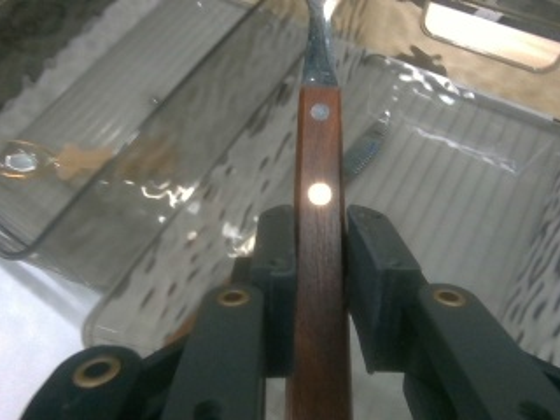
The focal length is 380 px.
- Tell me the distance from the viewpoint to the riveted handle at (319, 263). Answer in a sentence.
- The z-distance from the camera to the riveted handle at (319, 263) is 0.085 m.
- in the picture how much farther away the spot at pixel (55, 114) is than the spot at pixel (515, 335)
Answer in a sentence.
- The distance from the camera to the spot at pixel (55, 114) exceeds that to the spot at pixel (515, 335) by 0.121 m.
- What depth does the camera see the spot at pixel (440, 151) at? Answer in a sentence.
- Relative to the camera, the spot at pixel (440, 151) sits at a depth of 0.249 m.
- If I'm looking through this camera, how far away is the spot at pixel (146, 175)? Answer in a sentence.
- Looking through the camera, the spot at pixel (146, 175) is about 0.202 m away.
